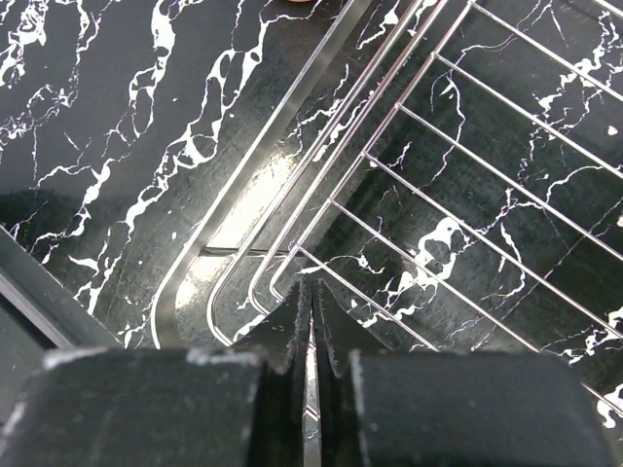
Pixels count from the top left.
Operator: Please tell me the depth of pixel (85,304) as seen from the camera.
Robot: 25.6 centimeters
Operator: Pixel (340,182) is how far from the camera?
Robot: 22.6 centimeters
Operator: How much distance lies between pixel (24,31) and pixel (340,182), point to point?
Robot: 23.7 centimeters
Operator: Could you estimate how far pixel (311,192) is from the camera?
Robot: 22.8 centimeters
Operator: Calculate the distance from pixel (31,166) to pixel (311,192).
Robot: 19.5 centimeters
